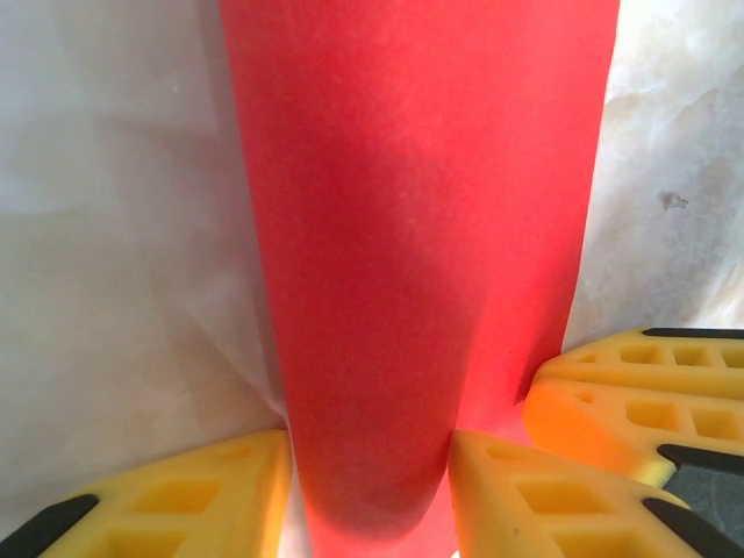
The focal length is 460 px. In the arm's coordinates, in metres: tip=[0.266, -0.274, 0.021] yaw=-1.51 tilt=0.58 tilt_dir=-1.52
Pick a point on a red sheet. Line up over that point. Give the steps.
Red sheet: at (420, 133)
Going straight down, the gripper lands at: (368, 449)
Error right in the image ≈ 0.011 m
Error up in the image ≈ 0.061 m
Image right, in the arm's axes = (cos(yaw), sin(yaw)) = (cos(-1.51), sin(-1.51)) = (0.061, -0.998)
Image up, in the arm's axes = (-sin(yaw), cos(yaw)) = (0.998, 0.061)
Move = error right * image right + error up * image up = 0.011 * (0.061, -0.998) + 0.061 * (0.998, 0.061) = (0.062, -0.007) m
New position = tip + move = (0.266, -0.274) + (0.062, -0.007) = (0.328, -0.281) m
Distance to move = sqrt(0.062^2 + (-0.007)^2) = 0.062 m
Lined up before moving (within 0.02 m)? 0.062 >= 0.02, so no
